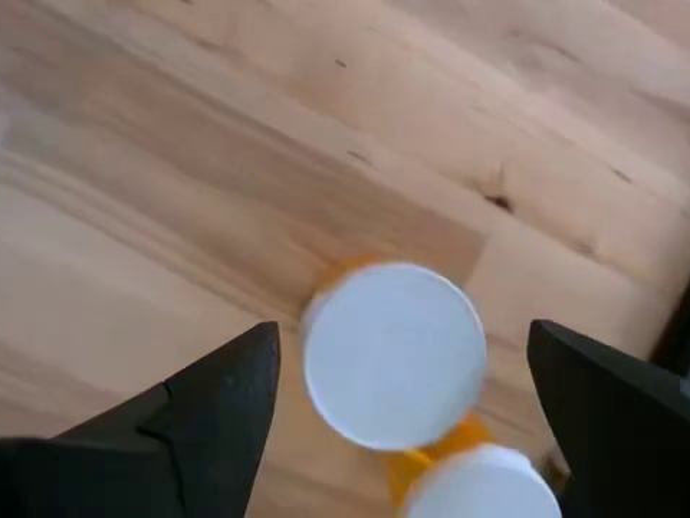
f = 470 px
Which is the more distant of pixel x=127, y=410 and pixel x=502, y=88?
Answer:
Pixel x=502, y=88.
Estimate how far from the lens pixel x=429, y=193 is. (in inches) No need to be exact. Don't use digits.
Answer:
Seven inches.
How far off is pixel x=222, y=121 from whoever took this picture? (in inches) No need to be exact. Don't use digits.
Answer:
Seven inches.
Quick one: depth of pixel x=104, y=131? (in inches) No need to be exact. Don't use digits.
Answer:
Seven inches.
Let me know the depth of pixel x=364, y=213. (in inches) No need to be exact. Don't use digits.
Answer:
Seven inches.
For this image, determine the depth of pixel x=554, y=305. (in inches) No need to be exact. Don't use digits.
Answer:
Eight inches.
